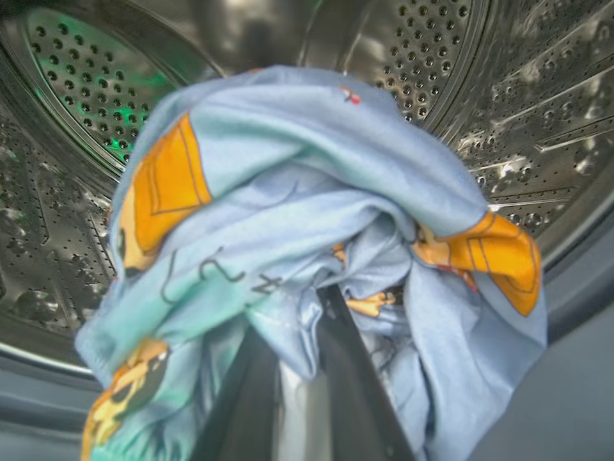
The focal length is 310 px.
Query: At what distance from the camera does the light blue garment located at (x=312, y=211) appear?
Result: 7.2 centimeters
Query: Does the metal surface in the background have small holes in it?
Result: Yes, it does.
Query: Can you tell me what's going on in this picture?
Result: A gripper is holding a bunched-up light blue cloth with orange cartoon-like prints inside the perforated metal drum of a washing machine or dryer.
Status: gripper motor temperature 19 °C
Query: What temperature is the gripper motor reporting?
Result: The gripper motor is reporting 19 °C.
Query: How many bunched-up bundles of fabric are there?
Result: There is one bundle of fabric.
